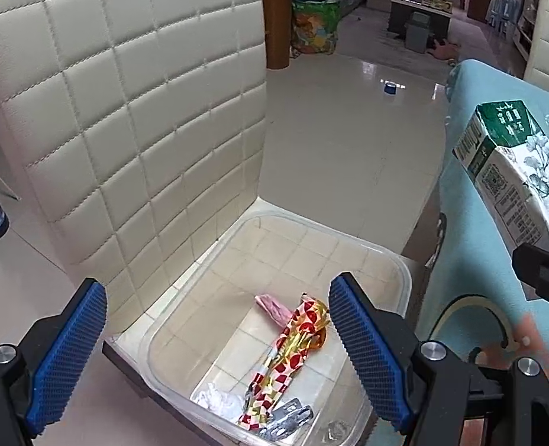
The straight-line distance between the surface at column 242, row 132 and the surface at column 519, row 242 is 447 mm.
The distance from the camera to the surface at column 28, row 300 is 951 mm.
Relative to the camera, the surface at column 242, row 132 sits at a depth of 537 mm.
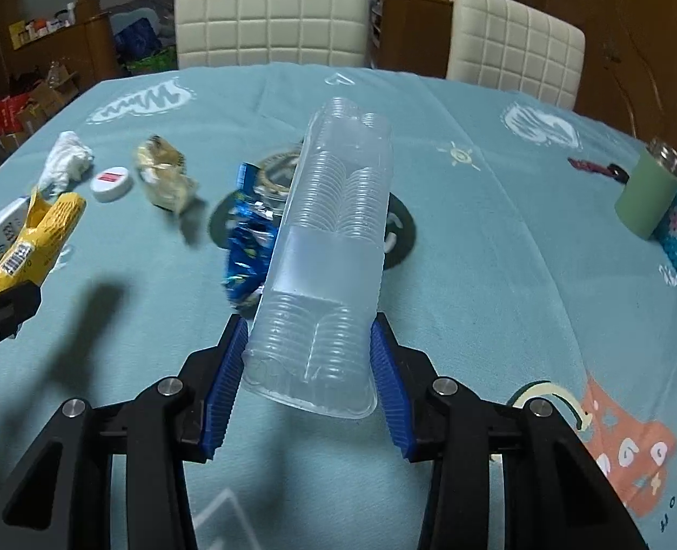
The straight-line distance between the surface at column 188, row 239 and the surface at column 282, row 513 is 180 mm.
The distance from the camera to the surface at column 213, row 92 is 383 mm.
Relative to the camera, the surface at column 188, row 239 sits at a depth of 213 mm.
